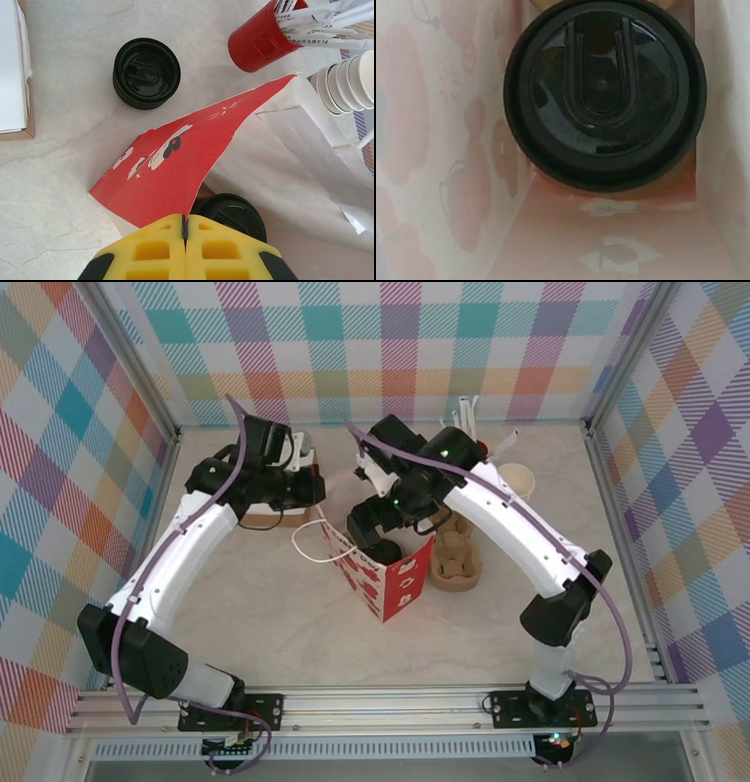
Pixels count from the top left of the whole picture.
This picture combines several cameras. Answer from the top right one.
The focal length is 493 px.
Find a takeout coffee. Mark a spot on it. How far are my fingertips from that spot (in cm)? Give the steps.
Where the fingertips would meet: at (540, 258), depth ≈ 9.3 cm
Takeout coffee: at (604, 90), depth ≈ 20.4 cm
Forward = object depth − fingertip depth = 20.4 − 9.3 = 11.1 cm
Right of the fingertips ≈ 2.8 cm
Down from the fingertips ≈ -2.8 cm
Total distance = √(forward² + right² + down²) = √(11.1² + 2.8² + (-2.8)²) = 11.8 cm
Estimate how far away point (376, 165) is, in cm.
15.3
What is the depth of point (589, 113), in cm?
20.2
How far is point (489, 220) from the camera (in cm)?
22.9
